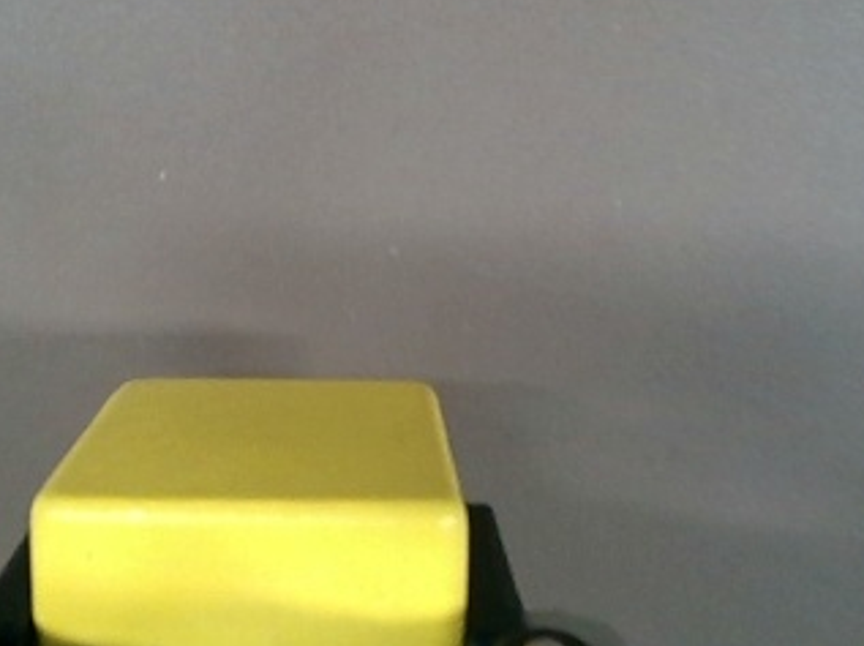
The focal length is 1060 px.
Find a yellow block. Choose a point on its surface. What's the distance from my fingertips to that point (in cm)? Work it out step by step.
Where the fingertips would meet: at (275, 562), depth ≈ 16.4 cm
Yellow block: at (249, 541), depth ≈ 12.2 cm
Ahead = object depth − fingertip depth = 12.2 − 16.4 = -4.2 cm
Right of the fingertips ≈ 0.0 cm
Down from the fingertips ≈ -1.8 cm
Straight-line distance = √(ahead² + right² + down²) = √((-4.2)² + 0.0² + (-1.8)²) = 4.6 cm
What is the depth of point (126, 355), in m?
0.198
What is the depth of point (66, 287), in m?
0.197
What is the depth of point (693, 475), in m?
0.203
